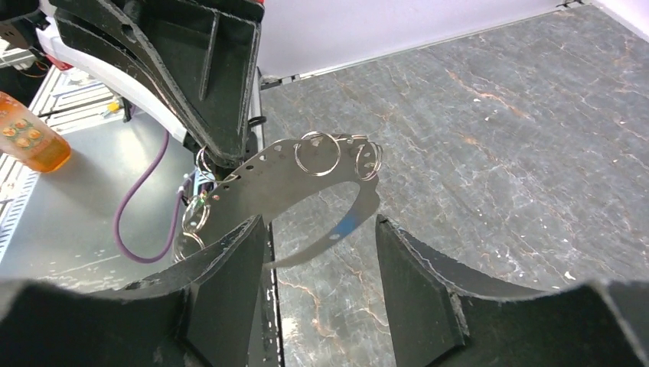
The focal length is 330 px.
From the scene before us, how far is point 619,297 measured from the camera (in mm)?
33

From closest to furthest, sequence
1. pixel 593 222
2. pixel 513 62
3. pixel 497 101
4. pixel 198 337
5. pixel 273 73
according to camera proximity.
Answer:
pixel 198 337, pixel 593 222, pixel 497 101, pixel 513 62, pixel 273 73

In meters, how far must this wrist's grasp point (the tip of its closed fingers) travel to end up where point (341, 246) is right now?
0.318

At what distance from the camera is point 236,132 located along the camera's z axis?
17.3 centimetres

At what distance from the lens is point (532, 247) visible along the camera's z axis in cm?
41.3

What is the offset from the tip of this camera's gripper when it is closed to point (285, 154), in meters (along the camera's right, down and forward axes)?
(-0.018, -0.032, 0.025)

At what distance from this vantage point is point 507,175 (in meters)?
0.476

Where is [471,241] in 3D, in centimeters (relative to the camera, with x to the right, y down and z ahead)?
(19.3, 7.5, 43.0)

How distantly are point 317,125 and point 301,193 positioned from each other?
43.9 centimetres

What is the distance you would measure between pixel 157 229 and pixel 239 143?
1.419ft

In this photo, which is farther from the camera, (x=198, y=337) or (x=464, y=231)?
(x=464, y=231)

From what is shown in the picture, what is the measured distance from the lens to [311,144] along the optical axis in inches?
6.81

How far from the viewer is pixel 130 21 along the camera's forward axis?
6.20 inches

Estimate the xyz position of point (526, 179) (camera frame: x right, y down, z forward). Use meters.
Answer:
(0.290, -0.008, 0.467)

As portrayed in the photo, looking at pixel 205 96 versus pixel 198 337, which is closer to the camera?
pixel 198 337

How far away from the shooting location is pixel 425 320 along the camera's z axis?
7.8 cm

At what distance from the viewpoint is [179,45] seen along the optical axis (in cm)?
17.5

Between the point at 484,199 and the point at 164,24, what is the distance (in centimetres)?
43.6

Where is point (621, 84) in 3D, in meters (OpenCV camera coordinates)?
(0.486, -0.163, 0.535)

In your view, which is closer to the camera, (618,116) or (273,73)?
(618,116)

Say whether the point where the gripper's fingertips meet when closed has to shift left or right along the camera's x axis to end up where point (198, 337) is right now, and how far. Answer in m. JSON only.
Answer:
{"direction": "left", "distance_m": 0.025}

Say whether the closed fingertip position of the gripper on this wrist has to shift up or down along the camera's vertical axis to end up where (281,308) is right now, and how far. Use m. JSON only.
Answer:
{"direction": "down", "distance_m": 0.143}

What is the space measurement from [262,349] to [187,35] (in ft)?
1.177

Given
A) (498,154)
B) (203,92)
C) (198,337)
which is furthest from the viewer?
(498,154)

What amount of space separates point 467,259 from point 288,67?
56.7cm

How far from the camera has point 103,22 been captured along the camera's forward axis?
0.163 metres

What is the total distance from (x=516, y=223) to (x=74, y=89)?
101.3 centimetres
